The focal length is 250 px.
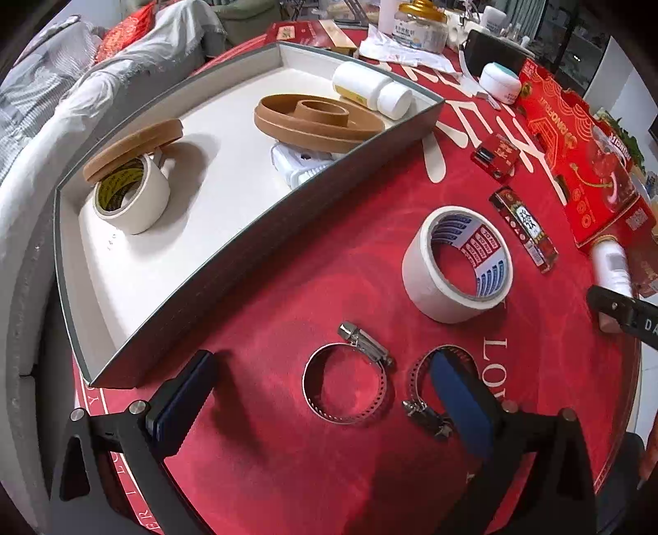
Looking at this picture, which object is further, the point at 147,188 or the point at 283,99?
the point at 283,99

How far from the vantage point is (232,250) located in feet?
0.33

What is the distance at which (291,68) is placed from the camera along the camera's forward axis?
0.21m

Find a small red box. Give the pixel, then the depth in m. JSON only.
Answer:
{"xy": [495, 159], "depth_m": 0.153}

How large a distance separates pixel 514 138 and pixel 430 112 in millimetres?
149

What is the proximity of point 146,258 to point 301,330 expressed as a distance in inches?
4.12

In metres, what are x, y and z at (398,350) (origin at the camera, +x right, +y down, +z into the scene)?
(0.036, 0.033, 0.114)

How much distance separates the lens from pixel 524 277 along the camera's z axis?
0.419ft

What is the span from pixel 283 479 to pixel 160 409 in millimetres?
67

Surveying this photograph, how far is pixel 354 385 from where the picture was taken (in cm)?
10.8

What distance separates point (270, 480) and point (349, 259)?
120 millimetres

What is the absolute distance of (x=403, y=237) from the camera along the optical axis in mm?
136

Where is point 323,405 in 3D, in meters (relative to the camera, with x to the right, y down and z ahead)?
(0.000, 0.056, 0.105)

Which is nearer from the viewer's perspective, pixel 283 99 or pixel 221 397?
pixel 221 397

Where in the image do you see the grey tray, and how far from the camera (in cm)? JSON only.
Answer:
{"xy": [230, 255], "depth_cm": 10.1}

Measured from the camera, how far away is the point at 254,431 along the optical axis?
0.328 ft

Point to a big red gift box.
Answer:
(584, 165)

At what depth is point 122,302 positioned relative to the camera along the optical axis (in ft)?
0.39

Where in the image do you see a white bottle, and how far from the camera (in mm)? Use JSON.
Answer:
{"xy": [370, 91], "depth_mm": 154}

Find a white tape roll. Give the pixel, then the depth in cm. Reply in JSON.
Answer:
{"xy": [456, 264], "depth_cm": 13.0}

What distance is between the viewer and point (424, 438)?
0.10 meters

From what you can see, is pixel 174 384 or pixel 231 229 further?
pixel 231 229

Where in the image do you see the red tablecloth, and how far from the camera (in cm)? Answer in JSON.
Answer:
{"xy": [287, 313], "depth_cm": 12.0}
